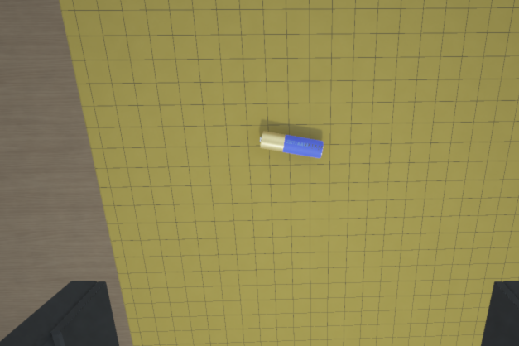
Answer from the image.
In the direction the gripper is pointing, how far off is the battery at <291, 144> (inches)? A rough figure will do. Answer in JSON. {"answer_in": 8}
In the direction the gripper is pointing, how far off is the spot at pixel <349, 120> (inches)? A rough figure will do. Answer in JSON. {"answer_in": 8}
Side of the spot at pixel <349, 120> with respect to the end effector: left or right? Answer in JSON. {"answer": "right"}
